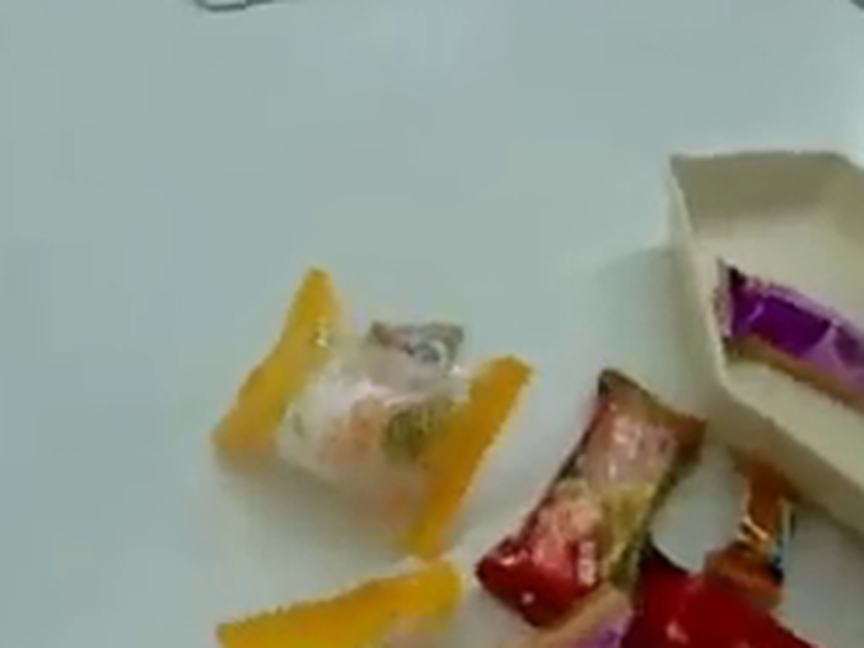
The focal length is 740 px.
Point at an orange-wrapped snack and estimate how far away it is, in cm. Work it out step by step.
Location: (383, 408)
Endpoints: (271, 355), (478, 464)
Span in pixels = √((478 - 271)² + (464 - 355)²) = 234 px
Actual span ≈ 5.6 cm
Distance = focal length × actual span / span in pixels = 740 × 5.6 / 234 = 17.7 cm
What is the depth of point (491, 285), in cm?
24.2
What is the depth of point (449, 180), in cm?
27.6
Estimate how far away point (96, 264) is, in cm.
23.0
